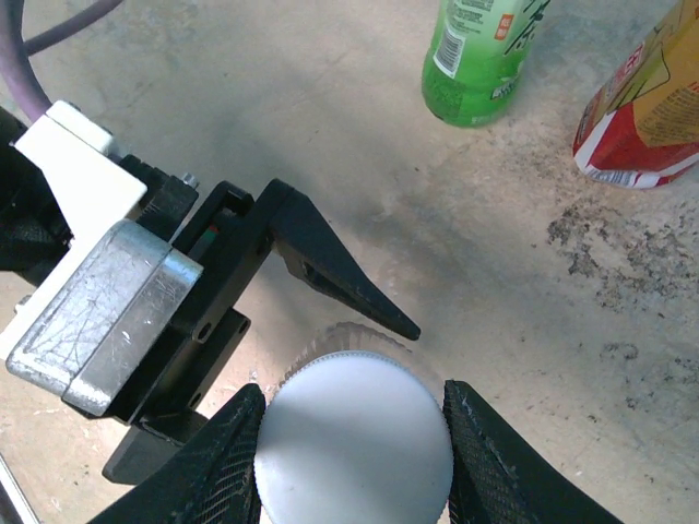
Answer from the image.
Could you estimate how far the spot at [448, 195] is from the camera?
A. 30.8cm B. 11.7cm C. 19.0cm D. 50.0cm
A. 30.8cm
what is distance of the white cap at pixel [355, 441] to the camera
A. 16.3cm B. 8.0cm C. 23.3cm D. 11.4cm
B. 8.0cm
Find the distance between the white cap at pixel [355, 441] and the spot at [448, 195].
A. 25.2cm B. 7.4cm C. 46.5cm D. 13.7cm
A. 25.2cm
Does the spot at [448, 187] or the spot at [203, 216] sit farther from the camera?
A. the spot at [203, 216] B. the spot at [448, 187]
B. the spot at [448, 187]
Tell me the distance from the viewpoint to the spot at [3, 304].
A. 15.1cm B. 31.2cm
B. 31.2cm
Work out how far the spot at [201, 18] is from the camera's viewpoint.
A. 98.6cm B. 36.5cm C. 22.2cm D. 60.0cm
B. 36.5cm
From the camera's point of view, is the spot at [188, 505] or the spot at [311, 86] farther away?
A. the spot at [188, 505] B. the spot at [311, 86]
B. the spot at [311, 86]
